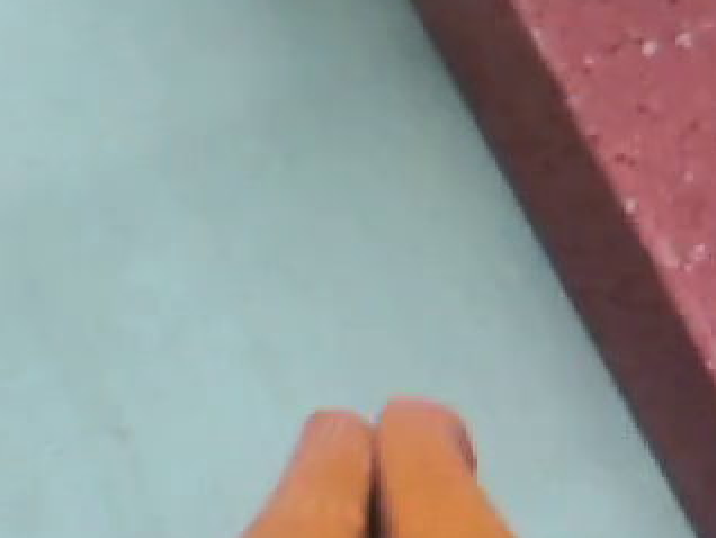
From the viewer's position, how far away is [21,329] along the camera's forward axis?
18.1 cm

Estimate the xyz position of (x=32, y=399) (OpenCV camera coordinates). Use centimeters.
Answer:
(-5.2, 2.1, 18.1)

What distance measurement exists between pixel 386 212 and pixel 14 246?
60 millimetres

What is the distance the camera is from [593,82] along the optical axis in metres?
0.14

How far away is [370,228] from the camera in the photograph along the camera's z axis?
7.26 inches

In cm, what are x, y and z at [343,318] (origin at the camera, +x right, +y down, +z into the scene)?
(-0.2, 0.8, 18.4)

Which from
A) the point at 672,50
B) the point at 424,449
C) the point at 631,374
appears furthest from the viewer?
the point at 631,374

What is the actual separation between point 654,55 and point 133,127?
86 millimetres

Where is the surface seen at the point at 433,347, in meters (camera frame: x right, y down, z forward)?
(0.013, 0.013, 0.185)

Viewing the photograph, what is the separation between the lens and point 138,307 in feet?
0.60

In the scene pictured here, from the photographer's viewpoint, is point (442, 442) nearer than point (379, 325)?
Yes

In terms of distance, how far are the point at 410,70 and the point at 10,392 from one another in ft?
0.27

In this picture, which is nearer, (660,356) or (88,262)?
(660,356)

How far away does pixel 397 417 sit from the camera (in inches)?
4.44

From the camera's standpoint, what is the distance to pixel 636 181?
0.14 metres

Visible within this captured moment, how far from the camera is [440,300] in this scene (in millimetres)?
185

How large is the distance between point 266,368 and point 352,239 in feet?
0.08

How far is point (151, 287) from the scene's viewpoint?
182 millimetres

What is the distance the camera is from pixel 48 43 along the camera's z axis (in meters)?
0.18

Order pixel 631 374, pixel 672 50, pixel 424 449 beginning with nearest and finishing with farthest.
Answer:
1. pixel 424 449
2. pixel 672 50
3. pixel 631 374

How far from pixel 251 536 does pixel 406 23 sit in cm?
11.5

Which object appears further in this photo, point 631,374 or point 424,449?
point 631,374
